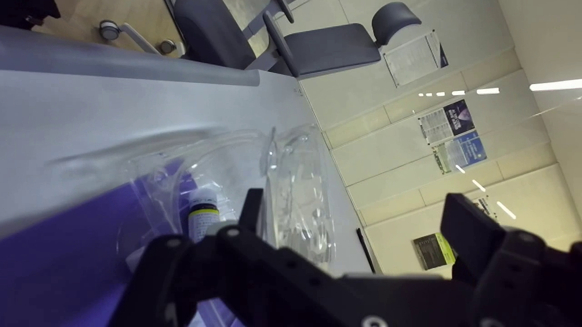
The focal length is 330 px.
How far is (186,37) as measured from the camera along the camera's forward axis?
128.5cm

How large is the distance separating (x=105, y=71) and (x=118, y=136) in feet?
0.18

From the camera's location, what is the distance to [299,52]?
4.529 feet

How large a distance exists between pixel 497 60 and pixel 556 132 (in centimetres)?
115.4

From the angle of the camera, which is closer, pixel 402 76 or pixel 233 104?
pixel 233 104

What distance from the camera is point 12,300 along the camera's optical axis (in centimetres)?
14.4

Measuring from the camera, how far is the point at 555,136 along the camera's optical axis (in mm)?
4169

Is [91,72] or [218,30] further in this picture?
[218,30]

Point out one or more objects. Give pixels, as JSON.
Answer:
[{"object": "lid", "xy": [300, 195]}]

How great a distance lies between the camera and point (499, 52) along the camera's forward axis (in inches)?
168.97

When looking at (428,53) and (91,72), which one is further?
(428,53)

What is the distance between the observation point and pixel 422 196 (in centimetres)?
474.0

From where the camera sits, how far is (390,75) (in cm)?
457.1

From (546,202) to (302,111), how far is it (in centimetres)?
502.3

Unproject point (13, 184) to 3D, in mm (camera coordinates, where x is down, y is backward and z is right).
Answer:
(9, -162, -135)

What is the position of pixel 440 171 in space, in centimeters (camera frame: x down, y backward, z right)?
(9.5, -465.7, 205.9)

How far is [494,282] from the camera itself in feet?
0.28

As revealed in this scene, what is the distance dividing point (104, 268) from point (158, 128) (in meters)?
0.13
